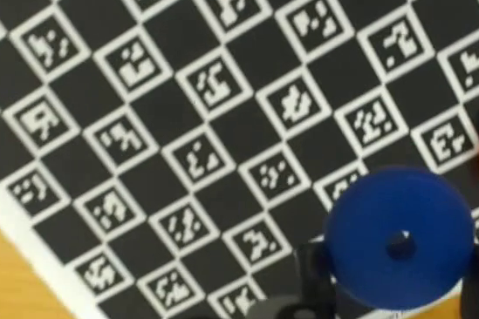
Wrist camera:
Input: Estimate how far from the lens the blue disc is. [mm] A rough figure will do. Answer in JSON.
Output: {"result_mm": 161}
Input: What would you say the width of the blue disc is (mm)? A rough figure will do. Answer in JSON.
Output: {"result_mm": 38}
